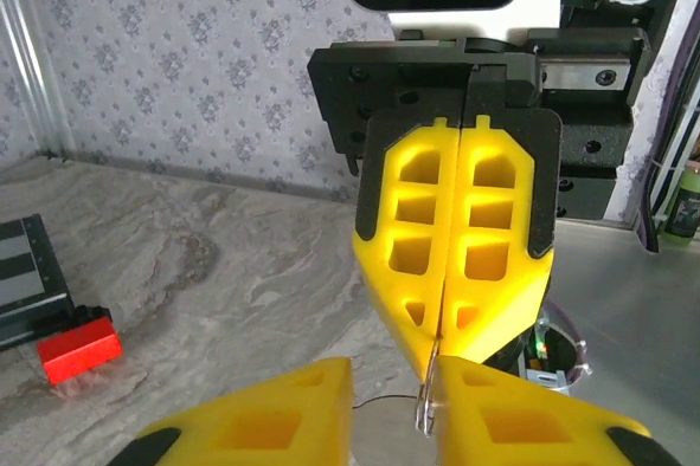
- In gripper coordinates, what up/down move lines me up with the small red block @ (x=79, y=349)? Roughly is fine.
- Move the gripper 9 inches down.
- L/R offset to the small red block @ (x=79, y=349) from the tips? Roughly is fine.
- From here, 11 inches left.
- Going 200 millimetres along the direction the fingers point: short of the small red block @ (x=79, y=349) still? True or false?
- true
